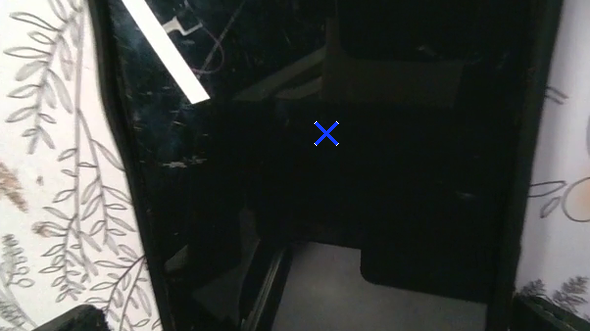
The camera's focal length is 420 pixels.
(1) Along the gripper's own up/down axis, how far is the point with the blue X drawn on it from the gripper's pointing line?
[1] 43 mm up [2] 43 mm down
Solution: 1
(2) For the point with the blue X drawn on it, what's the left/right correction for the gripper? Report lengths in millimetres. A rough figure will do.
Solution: 3 mm to the right
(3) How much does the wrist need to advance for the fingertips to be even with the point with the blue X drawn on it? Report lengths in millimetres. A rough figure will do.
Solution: 10 mm
